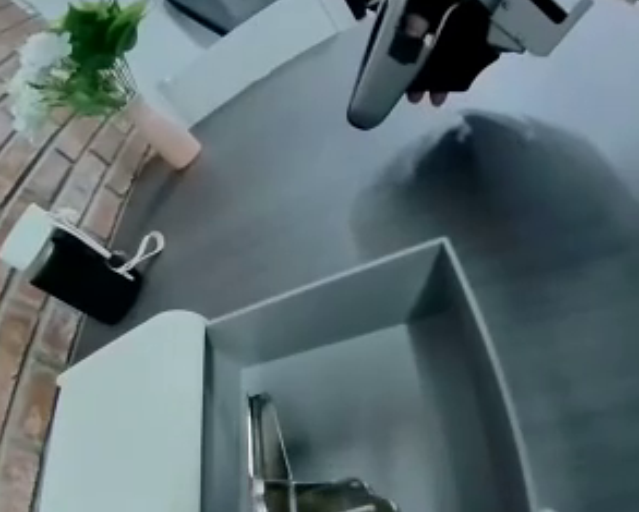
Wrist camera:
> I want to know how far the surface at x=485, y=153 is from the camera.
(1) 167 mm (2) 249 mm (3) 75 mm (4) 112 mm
2
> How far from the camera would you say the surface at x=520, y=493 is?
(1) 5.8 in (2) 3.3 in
2
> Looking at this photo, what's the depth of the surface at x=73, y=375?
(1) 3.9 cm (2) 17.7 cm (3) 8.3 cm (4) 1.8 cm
2
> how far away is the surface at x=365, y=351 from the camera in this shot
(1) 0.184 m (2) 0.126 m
1
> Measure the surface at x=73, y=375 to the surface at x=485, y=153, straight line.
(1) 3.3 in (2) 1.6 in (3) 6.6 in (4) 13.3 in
4
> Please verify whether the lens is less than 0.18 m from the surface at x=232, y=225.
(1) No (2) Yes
1
